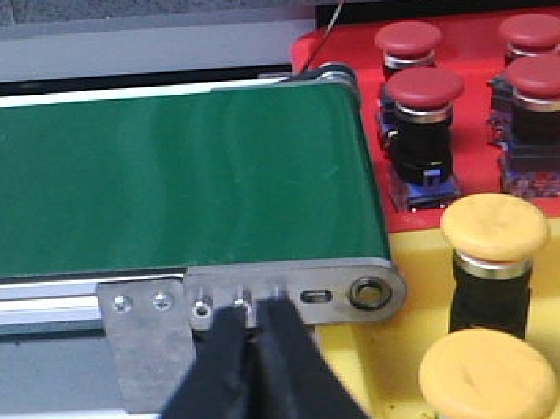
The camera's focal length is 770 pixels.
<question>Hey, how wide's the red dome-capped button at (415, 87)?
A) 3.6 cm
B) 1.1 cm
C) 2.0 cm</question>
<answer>A)</answer>
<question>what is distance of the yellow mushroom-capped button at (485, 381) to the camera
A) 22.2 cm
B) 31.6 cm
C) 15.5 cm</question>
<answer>A)</answer>
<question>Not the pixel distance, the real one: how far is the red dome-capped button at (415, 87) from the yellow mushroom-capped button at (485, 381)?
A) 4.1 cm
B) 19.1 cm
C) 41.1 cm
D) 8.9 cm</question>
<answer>B)</answer>
